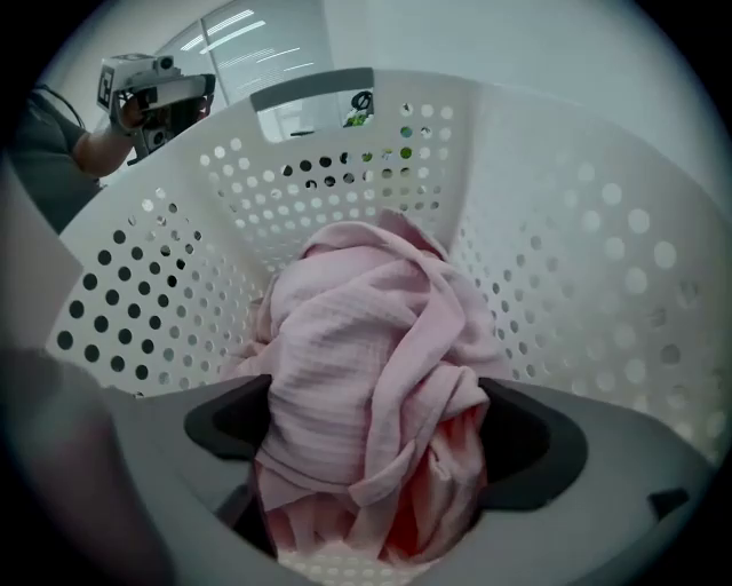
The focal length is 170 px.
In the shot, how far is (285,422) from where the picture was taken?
76mm

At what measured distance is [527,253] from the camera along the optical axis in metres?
0.096

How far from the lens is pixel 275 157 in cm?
11.8

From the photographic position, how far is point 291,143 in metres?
0.111

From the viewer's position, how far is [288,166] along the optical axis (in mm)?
127

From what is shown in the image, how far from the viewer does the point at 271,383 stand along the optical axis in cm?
8.2

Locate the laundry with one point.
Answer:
(366, 367)

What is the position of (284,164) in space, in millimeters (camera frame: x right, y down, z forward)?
(-76, -116, 125)

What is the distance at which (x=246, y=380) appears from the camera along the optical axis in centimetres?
7.6

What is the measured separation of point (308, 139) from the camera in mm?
111
